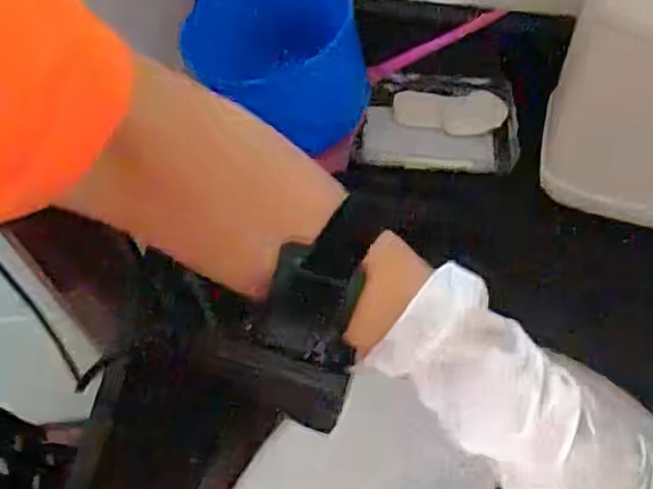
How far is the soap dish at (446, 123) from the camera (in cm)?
50.4
